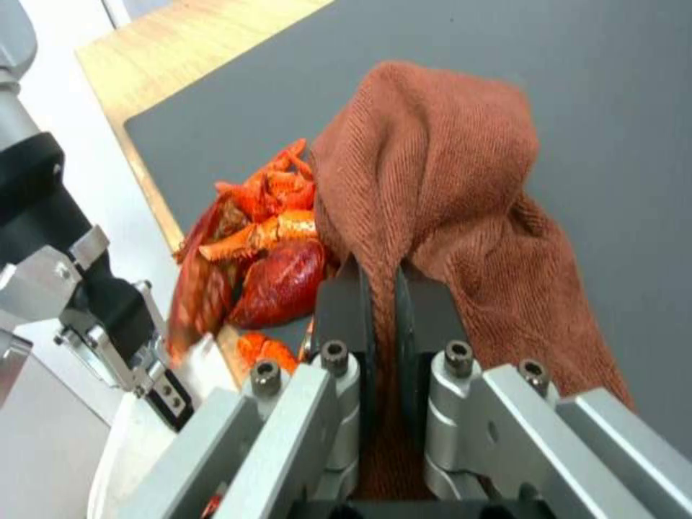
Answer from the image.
What's the spatial distance between the towel at (447, 179) and the shrimp at (260, 238)?
A. 36.7 cm B. 4.6 cm C. 9.2 cm D. 18.4 cm
C. 9.2 cm
Quick one: depth of the towel at (447, 179)?
A. 3.9 cm B. 25.0 cm C. 13.5 cm D. 7.2 cm
C. 13.5 cm
Tell me which of the shrimp at (260, 238) and the point at (667, 23) sits nearer to the lens.
A. the shrimp at (260, 238) B. the point at (667, 23)
A. the shrimp at (260, 238)
For this image, determine the depth of the point at (654, 163).
A. 34.2 cm B. 17.1 cm
B. 17.1 cm
Checking: how far is the point at (654, 163) from the point at (83, 160)?
A. 82.2 cm B. 154.7 cm
A. 82.2 cm
Tell me how far into the scene the point at (484, 313) sits, measured from the camera.
A. 12.7 cm B. 21.6 cm C. 36.8 cm D. 62.7 cm
A. 12.7 cm
Who is nearer to the camera, the point at (672, 92) or the point at (374, 262)?
A. the point at (374, 262) B. the point at (672, 92)
A. the point at (374, 262)
How far back from the lens is the point at (83, 160)?
A. 39.3 cm B. 65.9 cm
B. 65.9 cm
